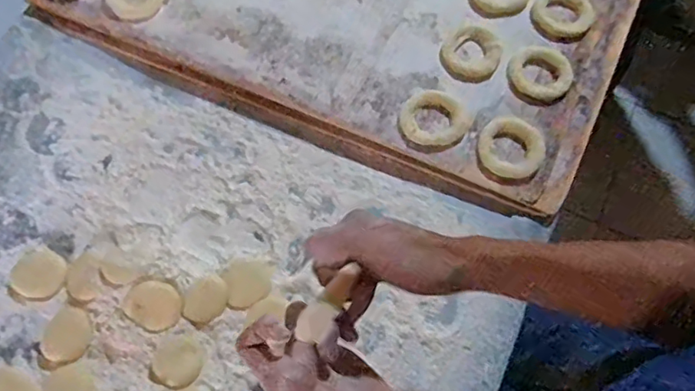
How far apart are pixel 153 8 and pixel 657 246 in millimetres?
540

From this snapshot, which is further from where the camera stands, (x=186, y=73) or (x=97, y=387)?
(x=186, y=73)

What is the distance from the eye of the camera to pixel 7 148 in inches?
23.04

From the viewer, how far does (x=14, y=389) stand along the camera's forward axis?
0.51 m

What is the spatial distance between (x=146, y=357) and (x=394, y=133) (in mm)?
312

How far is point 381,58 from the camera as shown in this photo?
59.6 cm

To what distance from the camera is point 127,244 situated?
0.54 meters

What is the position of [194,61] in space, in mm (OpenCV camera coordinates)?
(-163, -143, 605)

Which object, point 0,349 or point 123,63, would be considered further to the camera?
point 123,63

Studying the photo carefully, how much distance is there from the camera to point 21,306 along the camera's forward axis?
53.6 centimetres

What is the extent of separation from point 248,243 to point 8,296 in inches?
9.11

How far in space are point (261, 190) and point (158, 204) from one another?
10.3 cm

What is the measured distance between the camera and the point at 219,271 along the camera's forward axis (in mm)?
534

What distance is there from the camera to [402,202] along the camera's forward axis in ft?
1.85

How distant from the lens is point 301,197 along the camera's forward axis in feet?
1.88

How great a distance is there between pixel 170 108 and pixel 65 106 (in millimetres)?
111

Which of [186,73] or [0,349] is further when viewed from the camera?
[186,73]

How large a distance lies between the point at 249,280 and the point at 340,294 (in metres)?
0.16

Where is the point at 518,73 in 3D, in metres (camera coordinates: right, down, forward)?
(0.176, -0.126, 0.586)

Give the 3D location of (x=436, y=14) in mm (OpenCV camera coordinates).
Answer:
(96, -196, 614)

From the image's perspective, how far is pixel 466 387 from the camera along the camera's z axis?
51.1 centimetres
